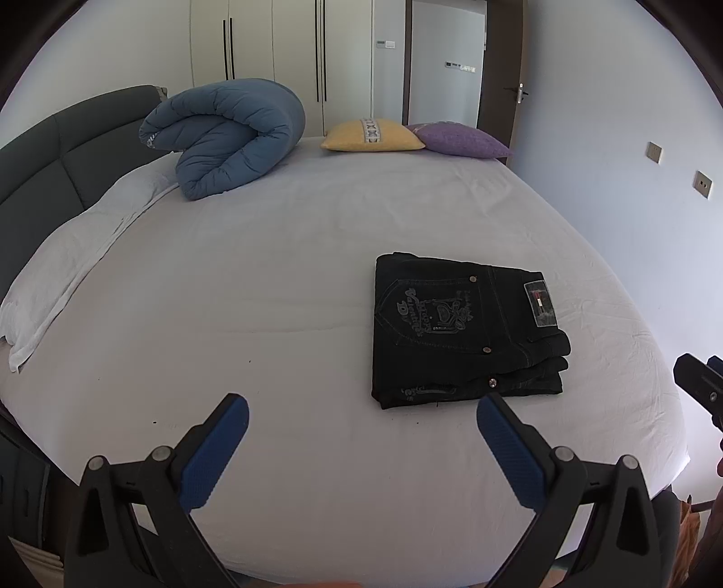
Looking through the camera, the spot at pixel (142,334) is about 38.1 cm away.
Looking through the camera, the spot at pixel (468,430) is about 27.1 cm away.
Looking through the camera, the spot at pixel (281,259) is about 50.9 cm away.
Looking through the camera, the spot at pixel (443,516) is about 20.6 cm away.
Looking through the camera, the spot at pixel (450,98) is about 260.4 cm away.
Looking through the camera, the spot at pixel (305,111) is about 206.1 cm away.
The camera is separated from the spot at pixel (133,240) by 63.5 cm.
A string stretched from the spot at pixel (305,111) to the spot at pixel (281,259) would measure 234.5 cm.
